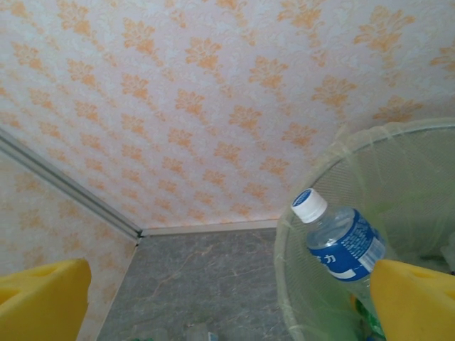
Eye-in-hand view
Which direction, right or left, would you tug the white cap at pixel (308,205) to get it nearer the middle of the image?
left

To get the blue-labelled bottle at pixel (342,239) more centred, should the arm rotate the camera a bit left?
no

If the hand sits mid-frame, which side of it, left or right, has more room to spare because of the blue-labelled bottle at pixel (342,239)?
left

Which side of the frame, left or right, holds the white cap at pixel (308,205)?
right

